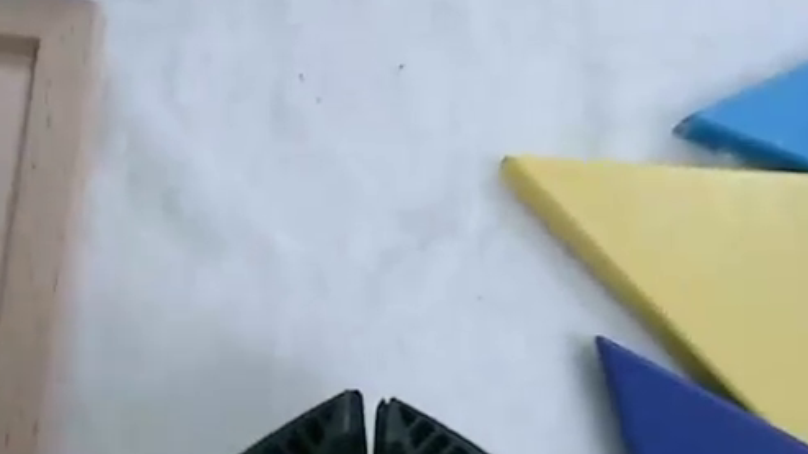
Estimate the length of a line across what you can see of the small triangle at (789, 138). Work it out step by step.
Physical size ≈ 2.1 cm
Opposite edges: (763, 80), (804, 171)
Size in the image = √((804 - 763)² + (171 - 80)²) = 100 px
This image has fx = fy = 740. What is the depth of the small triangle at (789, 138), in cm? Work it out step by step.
Distance = focal length × physical size / size in the image = 740 × 2.1 / 100 = 15.5 cm
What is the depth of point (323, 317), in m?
0.151
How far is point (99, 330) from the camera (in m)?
0.148
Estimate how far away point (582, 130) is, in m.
0.163
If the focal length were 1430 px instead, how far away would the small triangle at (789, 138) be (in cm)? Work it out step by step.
Distance = focal length × physical size / size in the image = 1430 × 2.1 / 100 = 30.0 cm
